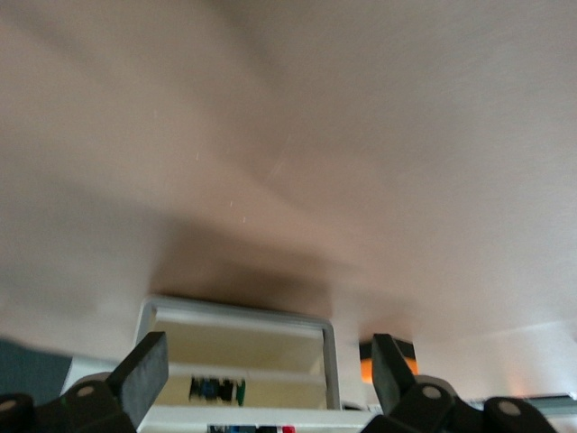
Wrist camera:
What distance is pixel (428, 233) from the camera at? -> ~13.4 inches
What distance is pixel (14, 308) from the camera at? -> ~20.9 inches
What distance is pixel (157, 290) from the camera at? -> ~18.2 inches
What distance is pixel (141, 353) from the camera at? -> ~5.1 inches
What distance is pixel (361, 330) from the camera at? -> ~23.5 inches
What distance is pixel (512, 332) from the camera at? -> ~23.4 inches
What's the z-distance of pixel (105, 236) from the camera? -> ~13.9 inches
